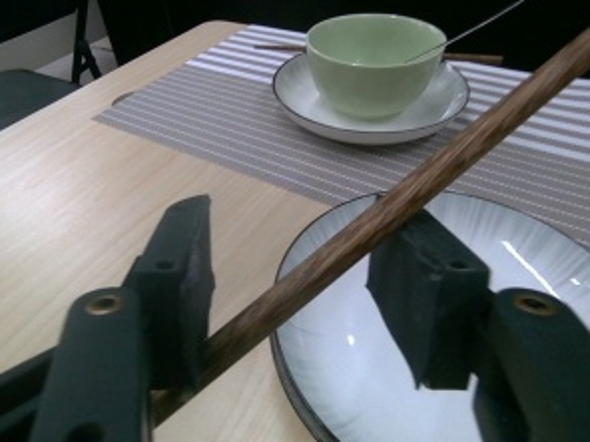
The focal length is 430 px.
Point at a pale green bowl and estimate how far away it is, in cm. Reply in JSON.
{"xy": [361, 44], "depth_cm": 43.0}
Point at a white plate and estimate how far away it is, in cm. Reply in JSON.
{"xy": [429, 114], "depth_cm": 39.5}
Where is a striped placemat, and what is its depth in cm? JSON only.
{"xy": [206, 110], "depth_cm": 44.9}
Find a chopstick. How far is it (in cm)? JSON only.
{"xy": [292, 293], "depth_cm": 8.3}
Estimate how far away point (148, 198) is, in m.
0.349
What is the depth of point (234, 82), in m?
0.494
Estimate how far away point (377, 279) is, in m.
0.094
